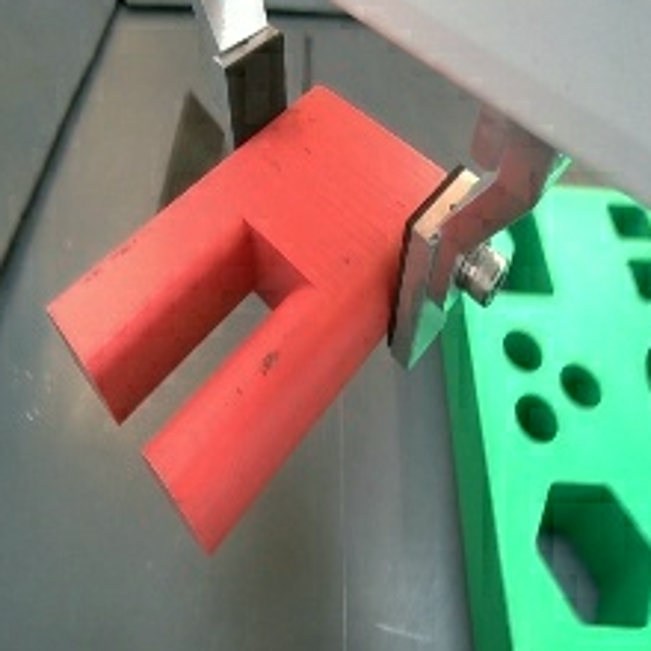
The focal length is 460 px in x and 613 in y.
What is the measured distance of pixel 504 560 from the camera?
0.673 ft

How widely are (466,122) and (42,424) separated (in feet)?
1.293

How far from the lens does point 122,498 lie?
0.854 ft

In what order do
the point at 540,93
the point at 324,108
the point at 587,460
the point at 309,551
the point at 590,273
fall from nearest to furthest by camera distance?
the point at 540,93
the point at 324,108
the point at 587,460
the point at 309,551
the point at 590,273

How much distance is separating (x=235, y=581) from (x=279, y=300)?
0.513 feet

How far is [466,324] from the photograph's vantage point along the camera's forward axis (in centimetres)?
26.8

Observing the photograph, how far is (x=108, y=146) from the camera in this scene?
404 mm

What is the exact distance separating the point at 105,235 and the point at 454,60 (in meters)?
0.342

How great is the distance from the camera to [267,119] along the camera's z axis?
15.5 cm

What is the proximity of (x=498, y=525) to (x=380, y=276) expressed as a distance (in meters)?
0.136

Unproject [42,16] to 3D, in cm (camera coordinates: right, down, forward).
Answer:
(-26.7, -22.0, 42.7)

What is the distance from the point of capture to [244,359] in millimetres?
107

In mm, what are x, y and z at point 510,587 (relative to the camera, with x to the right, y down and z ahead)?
(80, 85, 200)

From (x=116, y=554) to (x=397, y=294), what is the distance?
20.4 centimetres

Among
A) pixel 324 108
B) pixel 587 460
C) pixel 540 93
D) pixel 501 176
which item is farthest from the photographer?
pixel 587 460

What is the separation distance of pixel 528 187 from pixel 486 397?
6.43 inches

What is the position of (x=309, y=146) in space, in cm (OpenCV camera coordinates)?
(-0.5, -4.1, 14.0)

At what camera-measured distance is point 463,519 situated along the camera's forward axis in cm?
25.6

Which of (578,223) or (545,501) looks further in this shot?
(578,223)

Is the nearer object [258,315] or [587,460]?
[587,460]

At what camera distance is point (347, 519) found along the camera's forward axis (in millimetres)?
261

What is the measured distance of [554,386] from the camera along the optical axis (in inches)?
9.76
